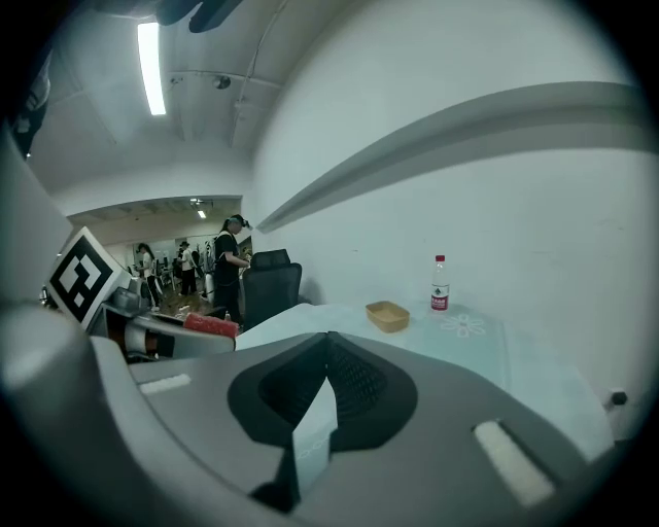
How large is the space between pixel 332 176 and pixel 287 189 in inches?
24.10

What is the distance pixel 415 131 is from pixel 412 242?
508 millimetres

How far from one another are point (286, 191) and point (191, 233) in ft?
15.238

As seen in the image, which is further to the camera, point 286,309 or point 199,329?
point 286,309

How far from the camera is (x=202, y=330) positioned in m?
0.113

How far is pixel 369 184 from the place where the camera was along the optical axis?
86.5 centimetres

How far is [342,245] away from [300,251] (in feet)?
2.310

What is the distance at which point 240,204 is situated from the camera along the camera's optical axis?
9.818ft

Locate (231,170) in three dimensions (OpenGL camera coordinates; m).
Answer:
(-1.959, 1.796, -2.549)

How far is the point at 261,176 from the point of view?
214.4 centimetres

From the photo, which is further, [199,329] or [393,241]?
[393,241]

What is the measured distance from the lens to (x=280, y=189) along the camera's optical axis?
5.095 feet

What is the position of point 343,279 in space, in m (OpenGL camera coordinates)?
(0.107, -0.147, -1.176)

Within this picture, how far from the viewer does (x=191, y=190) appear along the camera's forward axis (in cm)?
220.1

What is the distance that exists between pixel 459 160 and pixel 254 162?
10.132ft

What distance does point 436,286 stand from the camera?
491 millimetres

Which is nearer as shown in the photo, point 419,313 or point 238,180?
point 419,313

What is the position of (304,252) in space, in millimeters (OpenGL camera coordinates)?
(-267, 80, -1634)

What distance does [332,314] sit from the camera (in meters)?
0.675

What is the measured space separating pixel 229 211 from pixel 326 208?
14.512ft

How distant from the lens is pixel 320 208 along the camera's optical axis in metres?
1.291

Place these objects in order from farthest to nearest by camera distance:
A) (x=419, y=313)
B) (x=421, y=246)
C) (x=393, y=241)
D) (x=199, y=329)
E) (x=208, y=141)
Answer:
(x=208, y=141)
(x=393, y=241)
(x=421, y=246)
(x=419, y=313)
(x=199, y=329)

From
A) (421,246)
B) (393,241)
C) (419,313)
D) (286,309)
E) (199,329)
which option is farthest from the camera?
(286,309)
